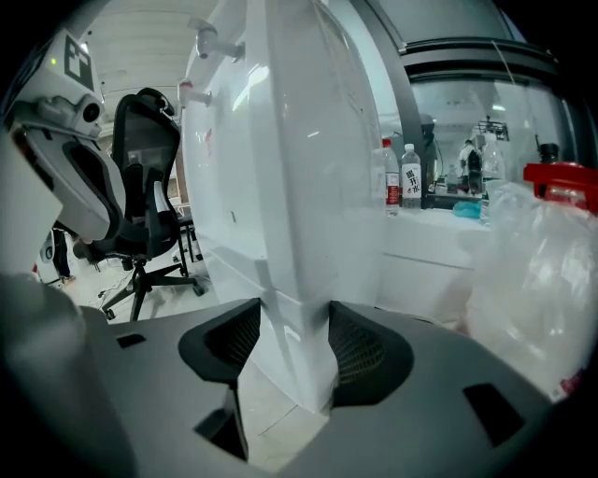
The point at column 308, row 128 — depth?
Somewhere near 7 centimeters.
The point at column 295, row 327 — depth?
Somewhere near 9 centimeters.
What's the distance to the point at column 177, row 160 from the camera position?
It's 226 centimeters away.
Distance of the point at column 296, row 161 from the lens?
Maybe 7 centimeters.
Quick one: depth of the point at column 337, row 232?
10 centimeters, roughly.
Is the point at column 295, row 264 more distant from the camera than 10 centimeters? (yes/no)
No
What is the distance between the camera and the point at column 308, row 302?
9 centimeters, roughly.
